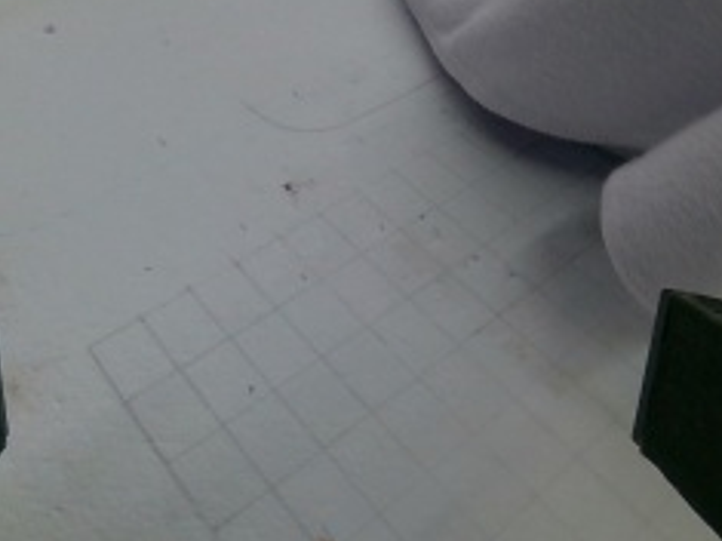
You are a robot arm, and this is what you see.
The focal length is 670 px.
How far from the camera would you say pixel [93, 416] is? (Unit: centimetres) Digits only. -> 18.9
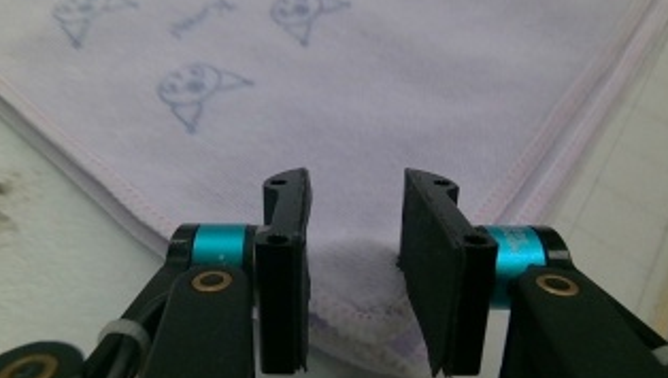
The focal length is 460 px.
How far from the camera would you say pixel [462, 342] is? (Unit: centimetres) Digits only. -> 7.6
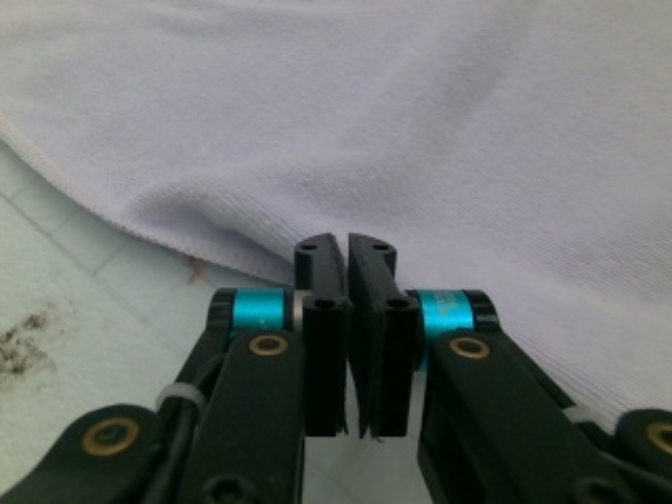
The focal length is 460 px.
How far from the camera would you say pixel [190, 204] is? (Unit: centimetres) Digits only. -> 12.6
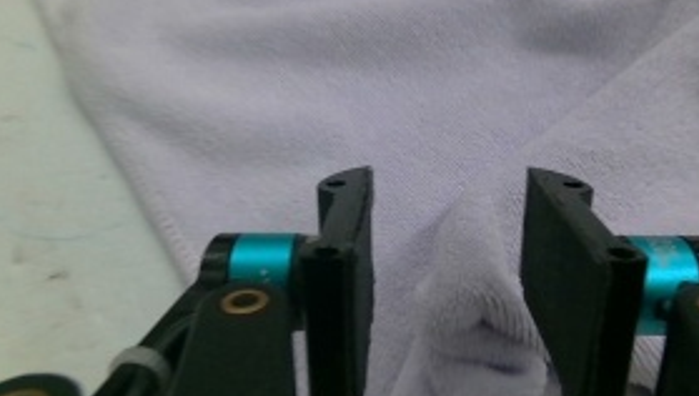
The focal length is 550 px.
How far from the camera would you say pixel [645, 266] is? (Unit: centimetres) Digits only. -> 6.9
